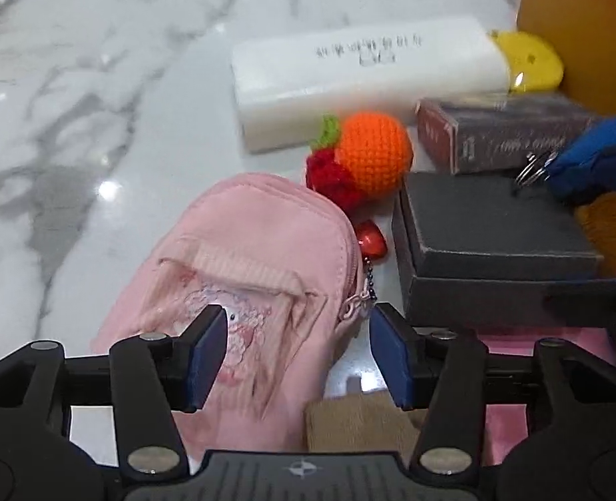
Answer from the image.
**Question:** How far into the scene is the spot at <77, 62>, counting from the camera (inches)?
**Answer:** 12.0 in

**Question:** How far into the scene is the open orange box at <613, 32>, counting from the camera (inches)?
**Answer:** 8.1 in

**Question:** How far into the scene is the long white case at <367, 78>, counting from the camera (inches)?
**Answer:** 9.8 in

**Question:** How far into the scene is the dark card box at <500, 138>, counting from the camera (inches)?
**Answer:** 7.8 in

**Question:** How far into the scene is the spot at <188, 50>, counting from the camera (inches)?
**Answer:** 11.9 in

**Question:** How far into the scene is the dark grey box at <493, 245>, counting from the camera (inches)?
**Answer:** 6.6 in

